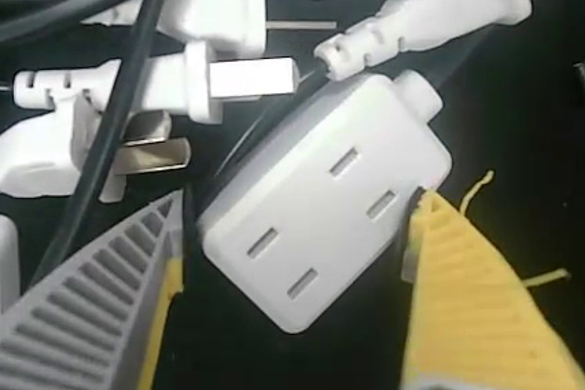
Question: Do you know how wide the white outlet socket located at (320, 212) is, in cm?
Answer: To grasp the white outlet socket located at (320, 212), the gripper must open about 3.1 centimeters.

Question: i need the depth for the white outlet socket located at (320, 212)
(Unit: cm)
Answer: From the lens, the white outlet socket located at (320, 212) is about 11.4 centimeters away.

